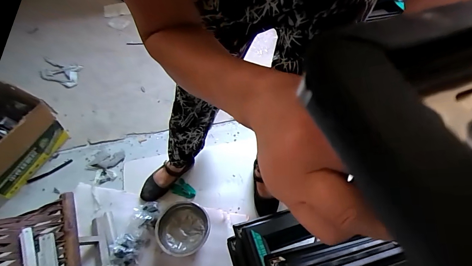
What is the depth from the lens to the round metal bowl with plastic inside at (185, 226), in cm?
96.6
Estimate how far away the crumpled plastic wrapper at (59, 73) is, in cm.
136.2
